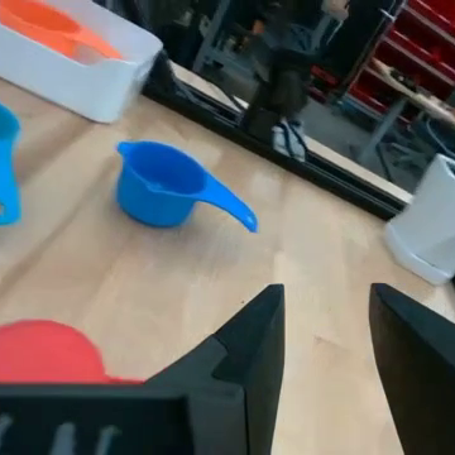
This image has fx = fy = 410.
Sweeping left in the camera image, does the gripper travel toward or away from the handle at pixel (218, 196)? toward
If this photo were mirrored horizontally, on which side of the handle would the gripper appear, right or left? left
